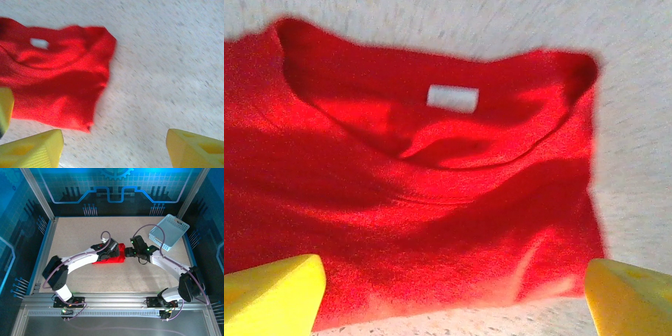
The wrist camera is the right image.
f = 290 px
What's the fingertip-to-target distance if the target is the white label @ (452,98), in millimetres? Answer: roughly 89mm
